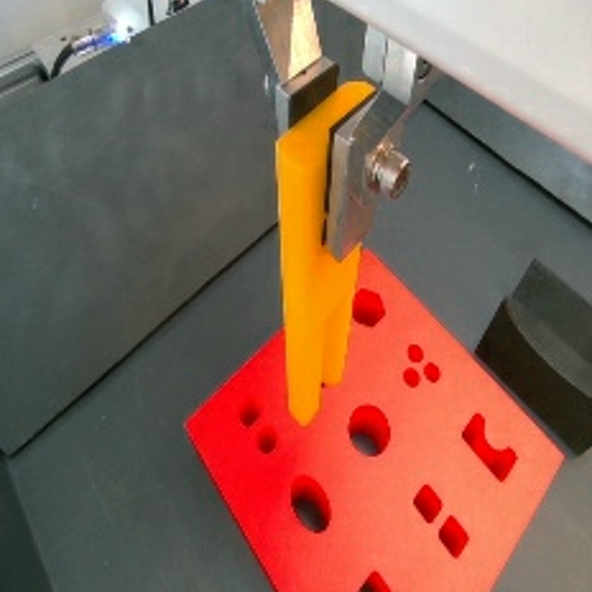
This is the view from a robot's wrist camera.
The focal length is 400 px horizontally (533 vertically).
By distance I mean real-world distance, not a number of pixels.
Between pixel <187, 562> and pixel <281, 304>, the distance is 216 mm.
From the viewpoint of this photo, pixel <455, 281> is 472 mm away.
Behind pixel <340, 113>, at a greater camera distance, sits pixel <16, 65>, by 497 mm.
